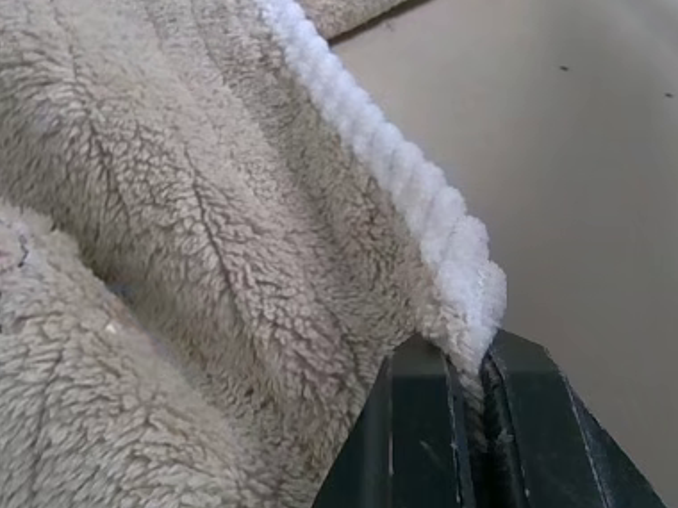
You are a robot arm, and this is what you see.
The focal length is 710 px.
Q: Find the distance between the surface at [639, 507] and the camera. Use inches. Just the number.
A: 2.4
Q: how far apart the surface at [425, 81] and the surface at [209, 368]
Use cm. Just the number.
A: 12.0
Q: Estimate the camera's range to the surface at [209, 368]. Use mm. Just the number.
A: 102
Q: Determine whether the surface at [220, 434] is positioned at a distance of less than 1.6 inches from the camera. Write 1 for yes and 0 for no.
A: 0
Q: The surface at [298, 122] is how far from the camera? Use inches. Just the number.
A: 4.9
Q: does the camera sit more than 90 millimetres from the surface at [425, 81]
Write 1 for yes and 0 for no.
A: 1
